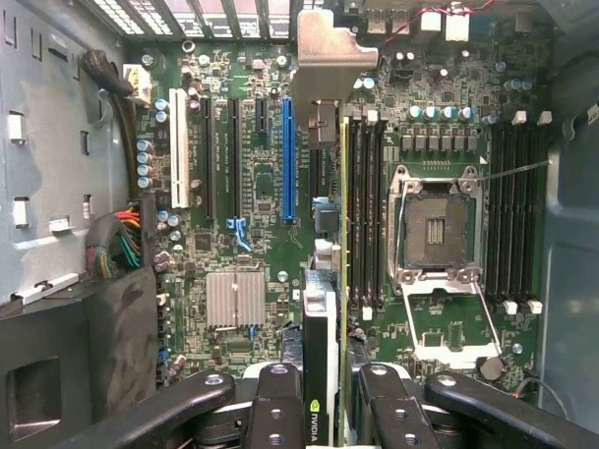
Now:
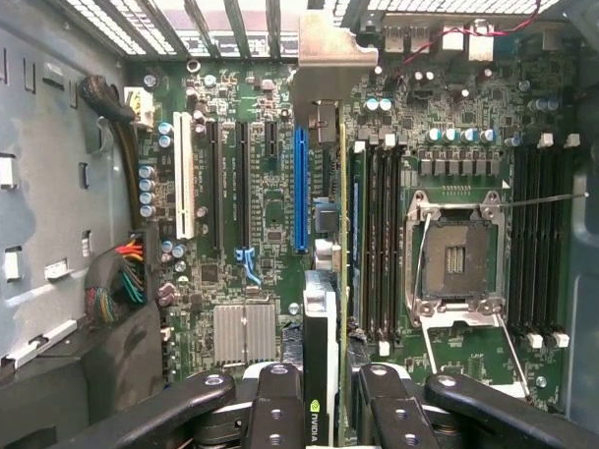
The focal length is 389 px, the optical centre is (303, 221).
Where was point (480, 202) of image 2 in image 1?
[459, 177]
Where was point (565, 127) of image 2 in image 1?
[538, 105]
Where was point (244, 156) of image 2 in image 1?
[236, 131]
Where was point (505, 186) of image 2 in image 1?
[482, 161]
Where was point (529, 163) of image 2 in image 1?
[505, 140]
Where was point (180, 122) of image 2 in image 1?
[175, 98]
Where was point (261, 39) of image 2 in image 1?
[252, 22]
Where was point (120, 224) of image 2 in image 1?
[118, 192]
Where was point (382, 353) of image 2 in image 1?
[365, 317]
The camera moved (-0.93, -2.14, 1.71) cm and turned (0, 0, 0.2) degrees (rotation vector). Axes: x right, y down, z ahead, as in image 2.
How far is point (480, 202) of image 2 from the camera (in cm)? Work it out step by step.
Match in image 1: (459, 177)
Lens distortion: small
Corrected for the turn = (459, 177) rotated by (0, 0, -0.2) degrees = (459, 176)
Disparity in y = 176 - 202 = -26 px
Pixels from centre = 176 - 221 = -45 px
Depth = (focal length * move down - pixels from centre * move ahead) / disparity = (389 * (-2.14) - (-45) * 1.71) / (-26) = (-832.46 - (-76.95)) / (-26) = -755.51 / (-26) = 29.1 cm
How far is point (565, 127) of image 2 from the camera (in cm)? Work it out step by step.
Match in image 1: (538, 105)
Lens distortion: small
Corrected for the turn = (538, 105) rotated by (0, 0, -0.2) degrees = (538, 104)
Disparity in x = 538 - 565 = -27 px
Pixels from centre = 538 - 303 = 235 px
Depth = (focal length * move right - pixels from centre * move ahead) / disparity = (389 * (-0.93) - 235 * 1.71) / (-27) = (-361.77 - 401.85) / (-27) = -763.62 / (-27) = 28.3 cm
